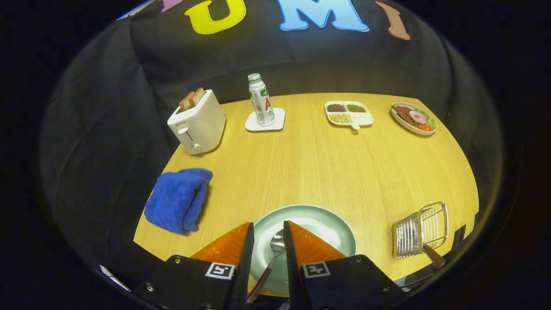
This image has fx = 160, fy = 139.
Please tell me the depth of the green plate at (x=329, y=225) as seen from the camera. I need it in inches.
9.5 inches.
Give me the range from the camera to point (x=168, y=94). I need it in inches.
23.6 inches.
Does the gap between the lens and the spoon at (x=277, y=250) exceed 5.4 inches? True or false?
True.
